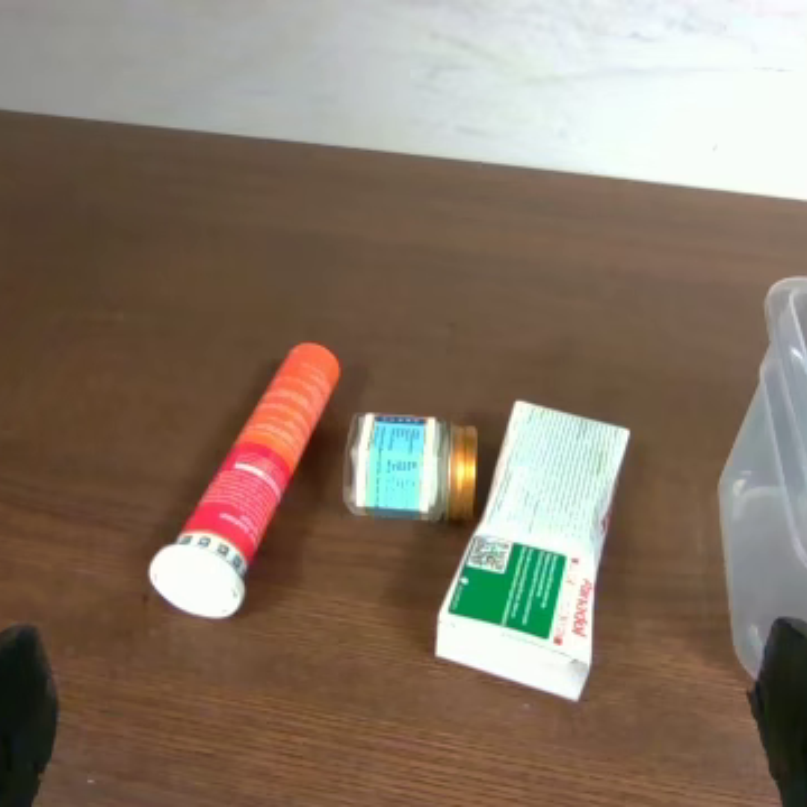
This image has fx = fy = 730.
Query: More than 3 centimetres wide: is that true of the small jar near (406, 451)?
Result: yes
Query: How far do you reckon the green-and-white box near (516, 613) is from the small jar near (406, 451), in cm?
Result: Around 7.6 centimetres, point to point.
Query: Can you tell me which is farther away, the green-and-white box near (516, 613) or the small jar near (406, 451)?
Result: My answer is the small jar.
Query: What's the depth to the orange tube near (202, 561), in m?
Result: It's about 0.253 metres away.
